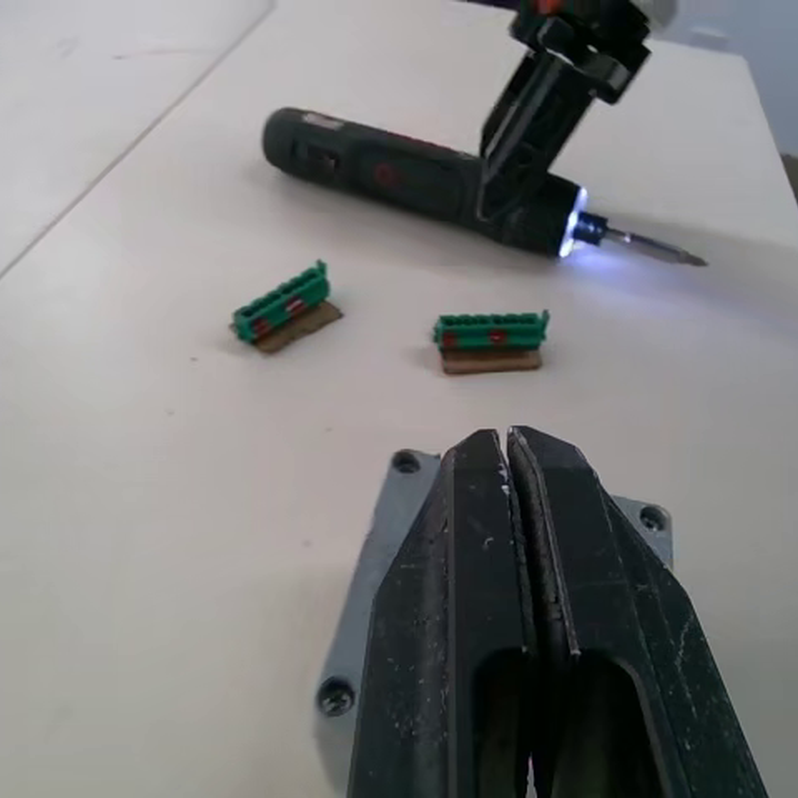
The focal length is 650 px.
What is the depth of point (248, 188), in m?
0.325
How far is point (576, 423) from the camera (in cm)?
24.7
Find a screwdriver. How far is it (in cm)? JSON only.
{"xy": [416, 175], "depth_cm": 30.4}
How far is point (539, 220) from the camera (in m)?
0.295
